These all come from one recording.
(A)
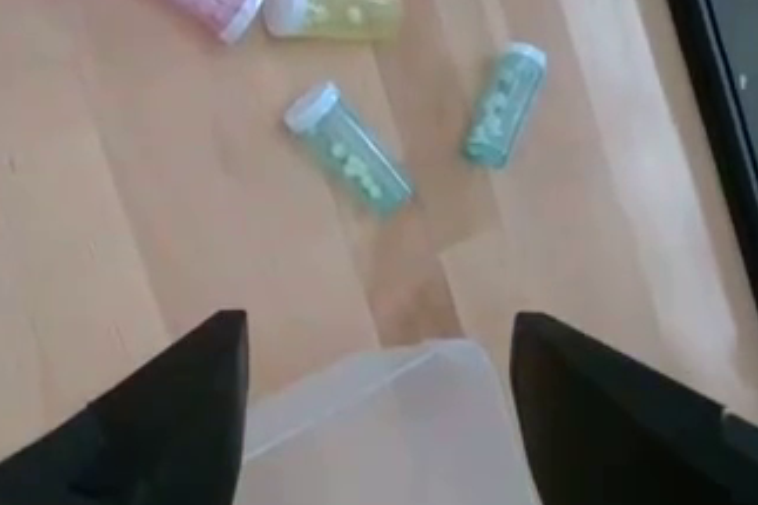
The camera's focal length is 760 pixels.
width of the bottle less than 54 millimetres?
Yep.

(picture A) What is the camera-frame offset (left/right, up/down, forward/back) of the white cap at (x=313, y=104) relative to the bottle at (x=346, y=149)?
14 millimetres to the left, 18 millimetres up and 10 millimetres back.

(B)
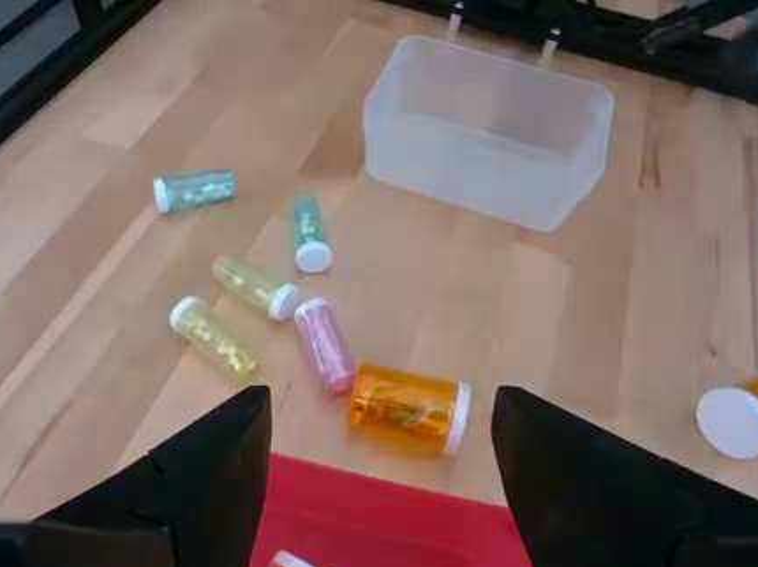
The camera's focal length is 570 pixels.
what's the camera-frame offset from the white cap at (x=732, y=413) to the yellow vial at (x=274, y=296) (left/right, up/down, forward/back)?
289 millimetres to the left, 74 millimetres up and 33 millimetres forward.

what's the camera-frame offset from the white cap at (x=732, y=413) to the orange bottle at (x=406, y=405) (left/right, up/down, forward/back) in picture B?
207 millimetres to the left, 8 millimetres up and 20 millimetres back.

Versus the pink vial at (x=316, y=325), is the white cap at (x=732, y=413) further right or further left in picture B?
Right.

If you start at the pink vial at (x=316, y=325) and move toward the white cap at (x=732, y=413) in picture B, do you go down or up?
Down.

